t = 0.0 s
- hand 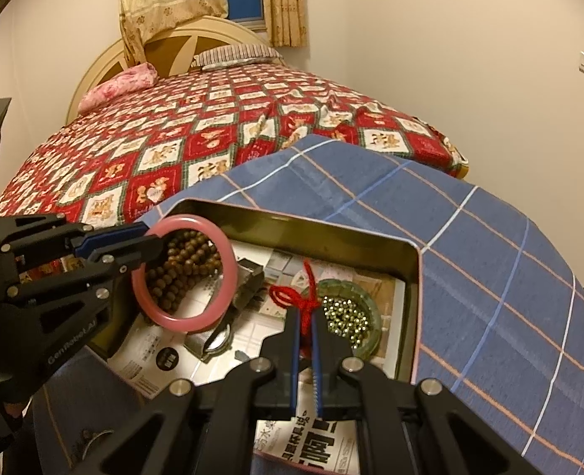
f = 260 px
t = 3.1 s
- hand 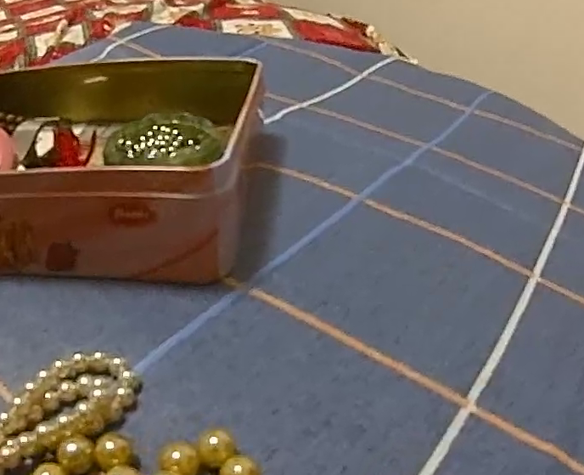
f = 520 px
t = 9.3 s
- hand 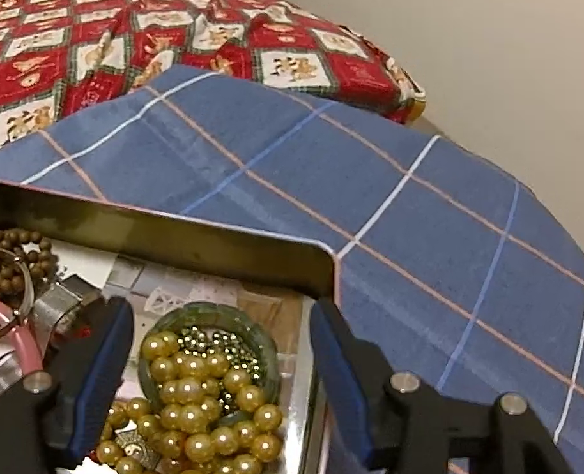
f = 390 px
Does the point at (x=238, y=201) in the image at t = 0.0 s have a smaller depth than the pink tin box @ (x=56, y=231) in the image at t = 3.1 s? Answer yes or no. No
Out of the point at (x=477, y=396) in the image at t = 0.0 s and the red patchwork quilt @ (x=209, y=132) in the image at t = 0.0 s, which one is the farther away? red patchwork quilt @ (x=209, y=132) in the image at t = 0.0 s
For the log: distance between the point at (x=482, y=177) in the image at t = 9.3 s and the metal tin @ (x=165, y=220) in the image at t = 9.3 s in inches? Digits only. 10.9
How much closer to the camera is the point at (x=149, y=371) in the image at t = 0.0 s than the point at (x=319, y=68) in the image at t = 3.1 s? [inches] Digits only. 10.9
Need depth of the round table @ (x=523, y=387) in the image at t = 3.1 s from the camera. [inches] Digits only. 6.5
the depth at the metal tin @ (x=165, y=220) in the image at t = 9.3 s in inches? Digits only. 6.9
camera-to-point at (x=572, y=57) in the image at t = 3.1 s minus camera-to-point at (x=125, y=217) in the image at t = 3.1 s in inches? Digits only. 38.3
